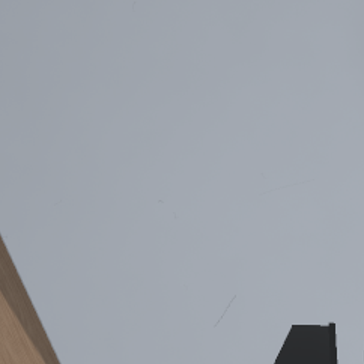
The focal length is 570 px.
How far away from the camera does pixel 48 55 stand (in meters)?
0.295

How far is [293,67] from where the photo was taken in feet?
0.827

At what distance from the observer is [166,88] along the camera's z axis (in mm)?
273

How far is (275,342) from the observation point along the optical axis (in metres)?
0.243

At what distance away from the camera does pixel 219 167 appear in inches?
10.24

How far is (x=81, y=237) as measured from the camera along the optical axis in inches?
11.05

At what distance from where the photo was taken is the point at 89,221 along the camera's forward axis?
0.919 feet

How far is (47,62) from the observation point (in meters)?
0.295

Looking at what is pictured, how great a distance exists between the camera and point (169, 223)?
266mm
